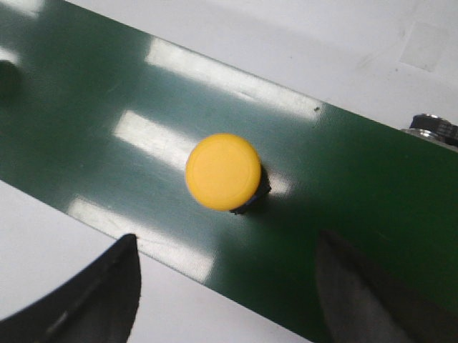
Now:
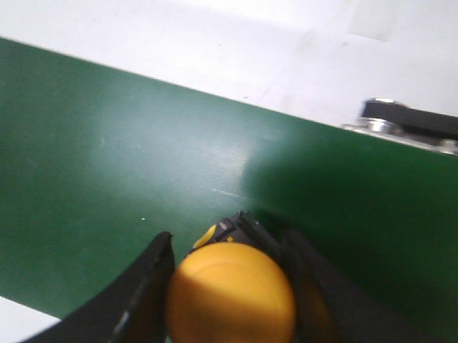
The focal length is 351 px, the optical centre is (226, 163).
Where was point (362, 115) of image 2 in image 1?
[413, 126]
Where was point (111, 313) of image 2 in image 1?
on the gripper
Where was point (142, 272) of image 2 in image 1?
on the gripper
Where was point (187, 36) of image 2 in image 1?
[262, 49]
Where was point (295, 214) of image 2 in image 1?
[356, 196]
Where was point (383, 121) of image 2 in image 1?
[431, 133]
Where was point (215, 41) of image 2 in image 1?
[285, 55]
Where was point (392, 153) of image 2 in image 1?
[441, 155]
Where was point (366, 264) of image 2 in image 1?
[411, 242]
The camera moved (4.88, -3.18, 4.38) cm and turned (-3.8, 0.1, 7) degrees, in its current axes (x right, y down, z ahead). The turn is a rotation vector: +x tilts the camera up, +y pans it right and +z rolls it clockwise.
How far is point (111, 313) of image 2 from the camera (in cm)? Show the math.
Same point in image 1: it moves with the camera, so can't triangulate
Depth by eye ≈ 7.0 cm
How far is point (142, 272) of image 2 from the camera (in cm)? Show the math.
Same point in image 1: it moves with the camera, so can't triangulate
Depth by eye ≈ 8.7 cm
